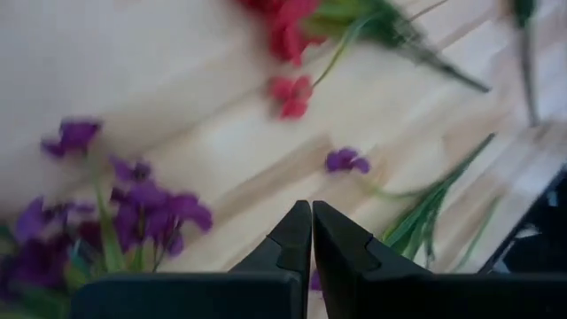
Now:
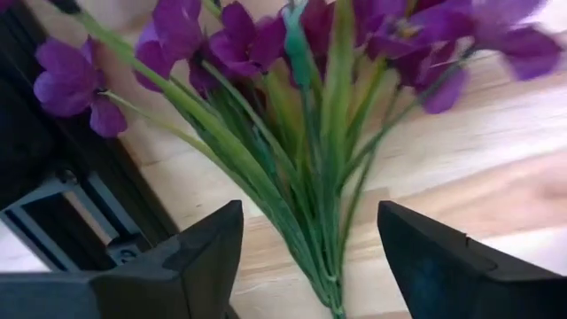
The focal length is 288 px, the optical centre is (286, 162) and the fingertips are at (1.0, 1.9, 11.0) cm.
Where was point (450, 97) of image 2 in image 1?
[180, 244]
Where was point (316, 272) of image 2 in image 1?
out of view
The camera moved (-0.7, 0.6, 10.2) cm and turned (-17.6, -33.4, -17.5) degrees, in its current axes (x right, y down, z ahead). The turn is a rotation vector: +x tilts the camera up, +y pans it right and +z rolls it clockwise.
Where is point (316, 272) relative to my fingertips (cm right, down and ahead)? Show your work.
In image 1: out of view, so can't triangulate
Estimated depth ≈ 13.9 cm
Right of the camera = (x - centre x) * depth / focal length = (316 - 286) * 13.9 / 288 = 1.4 cm
Down from the camera = (y - centre y) * depth / focal length = (272 - 162) * 13.9 / 288 = 5.3 cm
Offset = (right, down, depth) - fingertips = (1.4, 5.3, 13.9) - (1.0, 1.9, 11.0) = (0.4, 3.4, 2.9) cm
Between the fingers? no
